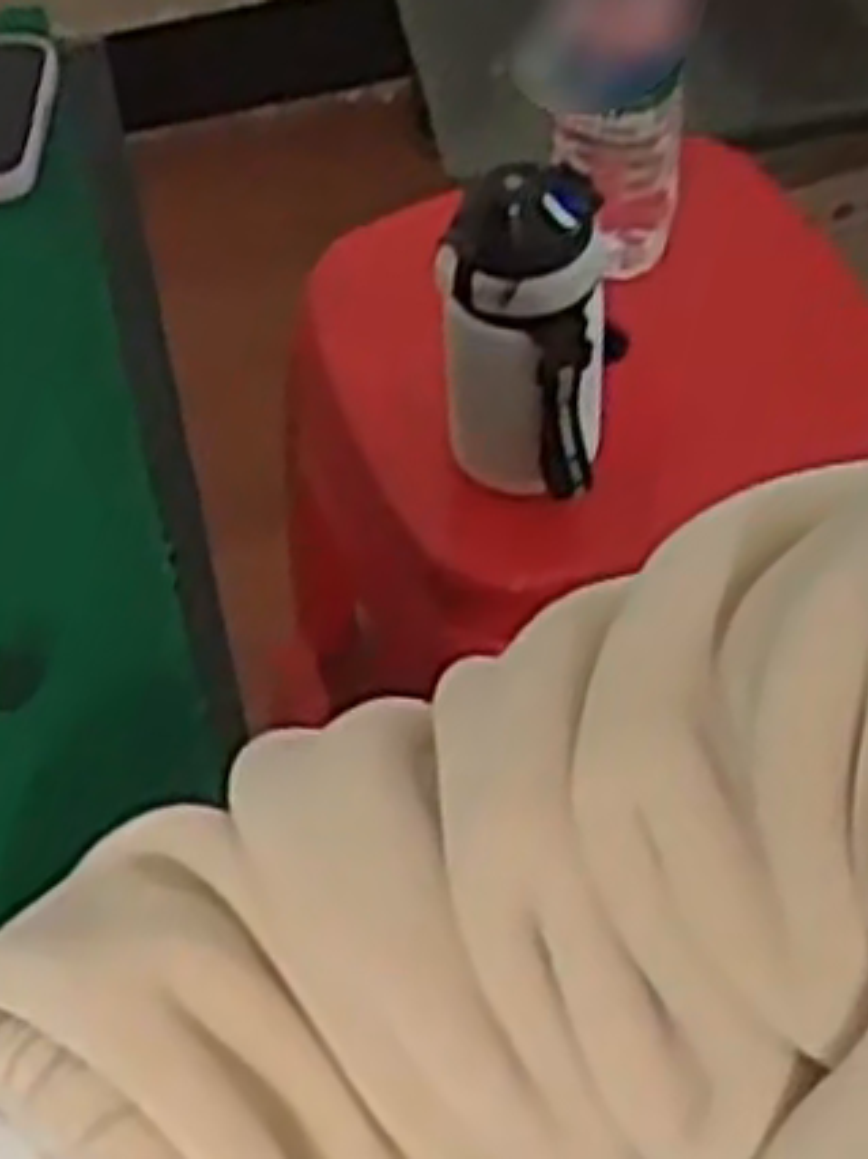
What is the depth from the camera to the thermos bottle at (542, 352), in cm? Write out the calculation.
Edge pixels: (518, 162), (546, 498)
True size across the view ≈ 15.9 cm
Apparent size = sqrt((546 - 518)^2 + (498 - 162)^2) = 337 px
Focal length ≈ 1940 px
Depth = focal length * true size / apparent size = 1940 * 15.9 / 337 = 91.5 cm
